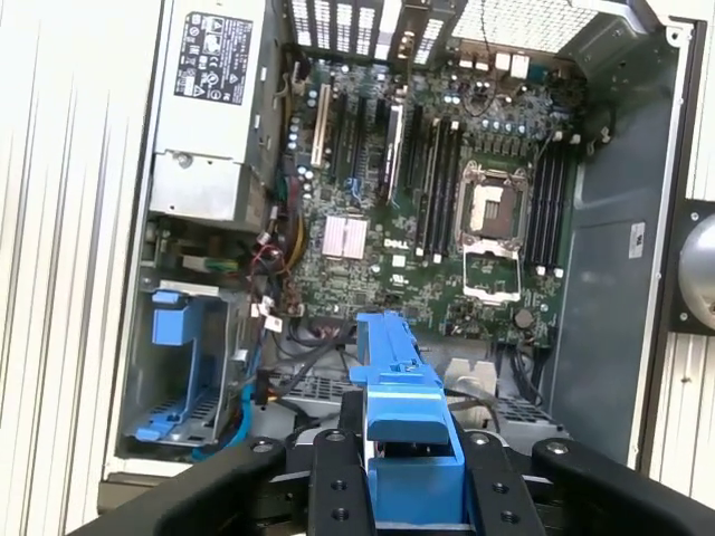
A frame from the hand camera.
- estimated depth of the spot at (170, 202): 0.327 m
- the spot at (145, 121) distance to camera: 0.323 m
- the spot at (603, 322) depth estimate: 0.408 m
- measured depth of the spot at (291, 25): 0.422 m
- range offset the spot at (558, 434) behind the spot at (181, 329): 0.071 m
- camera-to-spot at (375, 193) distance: 0.481 m
